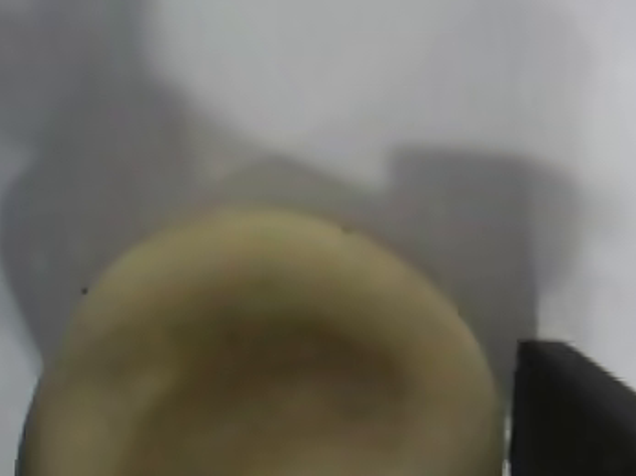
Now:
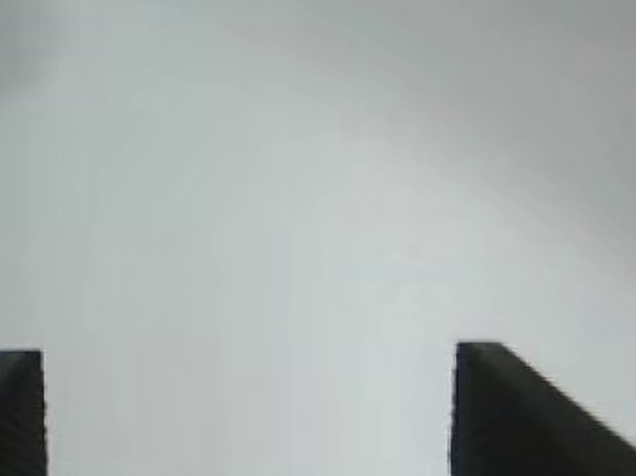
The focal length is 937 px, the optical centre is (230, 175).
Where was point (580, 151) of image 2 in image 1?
[557, 256]
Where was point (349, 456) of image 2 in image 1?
out of view
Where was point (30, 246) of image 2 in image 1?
out of view
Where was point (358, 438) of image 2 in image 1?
out of view
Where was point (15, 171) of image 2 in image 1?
out of view
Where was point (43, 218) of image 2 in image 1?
out of view
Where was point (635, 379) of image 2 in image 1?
out of view
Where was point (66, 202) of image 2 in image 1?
out of view
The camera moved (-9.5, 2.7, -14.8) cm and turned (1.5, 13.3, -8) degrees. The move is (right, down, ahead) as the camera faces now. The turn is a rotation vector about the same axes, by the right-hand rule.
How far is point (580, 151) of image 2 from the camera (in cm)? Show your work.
Same point in image 1: (557, 256)
Lens distortion: small
Without the rotation = (557, 256) rotated by (-1.5, -13.3, 8) degrees = (314, 304)
Disparity in x = 314 - 580 = -266 px
Pixels from centre = 314 - 230 = 84 px
Depth = (focal length * move right - pixels from centre * move ahead) / disparity = (937 * (-9.5) - 84 * (-14.8)) / (-266) = (-8901.5 - (-1243.2)) / (-266) = -7658.3 / (-266) = 28.8 cm
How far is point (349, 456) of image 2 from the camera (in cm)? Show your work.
Same point in image 1: out of view, so can't triangulate
Depth ~ 29.8 cm
